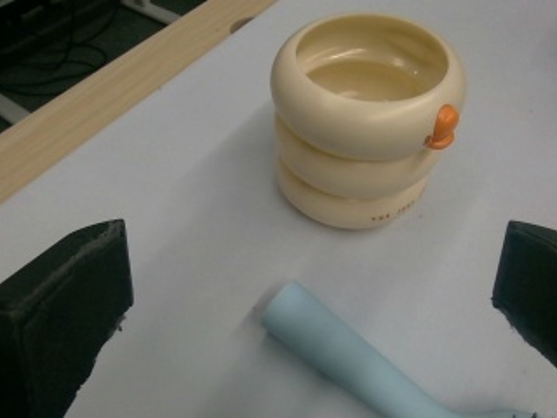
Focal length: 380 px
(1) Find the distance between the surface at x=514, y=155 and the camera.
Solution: Approx. 0.286 m.
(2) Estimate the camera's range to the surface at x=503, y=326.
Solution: Approx. 0.213 m.
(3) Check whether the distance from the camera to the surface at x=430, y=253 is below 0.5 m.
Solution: Yes.
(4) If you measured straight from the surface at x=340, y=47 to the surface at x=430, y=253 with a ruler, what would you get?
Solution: Approx. 0.139 m.
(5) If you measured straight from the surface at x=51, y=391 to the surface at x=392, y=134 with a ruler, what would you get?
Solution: Approx. 0.161 m.
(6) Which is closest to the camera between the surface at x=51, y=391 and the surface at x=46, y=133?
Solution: The surface at x=51, y=391.
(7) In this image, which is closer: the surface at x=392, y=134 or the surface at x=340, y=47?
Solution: The surface at x=392, y=134.
